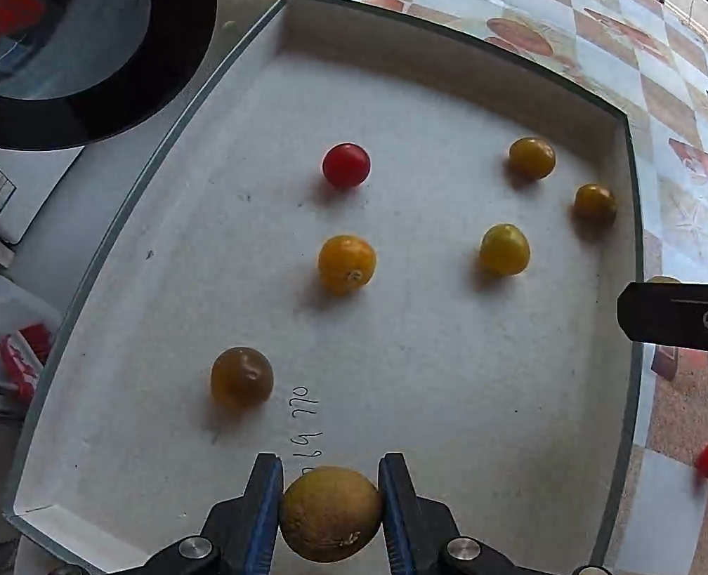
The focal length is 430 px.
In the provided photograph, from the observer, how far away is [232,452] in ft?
0.476

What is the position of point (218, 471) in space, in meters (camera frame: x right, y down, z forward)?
(-0.050, 0.066, 0.142)

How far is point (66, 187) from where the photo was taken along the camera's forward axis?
79.0 cm

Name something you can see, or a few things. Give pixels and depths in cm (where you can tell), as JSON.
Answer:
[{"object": "round yellow-brown fruit", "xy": [331, 511], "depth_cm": 9.4}, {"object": "washing machine", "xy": [45, 9]}, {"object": "white tray", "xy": [468, 394], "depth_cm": 16.3}]

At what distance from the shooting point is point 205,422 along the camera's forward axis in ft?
0.486

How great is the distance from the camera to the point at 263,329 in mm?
164

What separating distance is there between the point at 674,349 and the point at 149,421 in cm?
26.2

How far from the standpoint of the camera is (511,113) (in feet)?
0.757

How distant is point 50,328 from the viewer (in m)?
0.604

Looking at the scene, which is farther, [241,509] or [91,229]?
[91,229]

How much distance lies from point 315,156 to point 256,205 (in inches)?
1.50

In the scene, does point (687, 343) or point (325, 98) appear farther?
point (325, 98)

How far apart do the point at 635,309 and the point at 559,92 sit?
0.158 meters

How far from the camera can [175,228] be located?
17.9 centimetres

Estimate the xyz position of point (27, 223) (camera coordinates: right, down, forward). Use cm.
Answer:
(-67.3, -16.4, 71.3)

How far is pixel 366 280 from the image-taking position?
0.165 m

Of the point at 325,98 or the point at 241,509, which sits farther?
the point at 325,98

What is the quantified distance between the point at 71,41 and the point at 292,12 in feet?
2.010
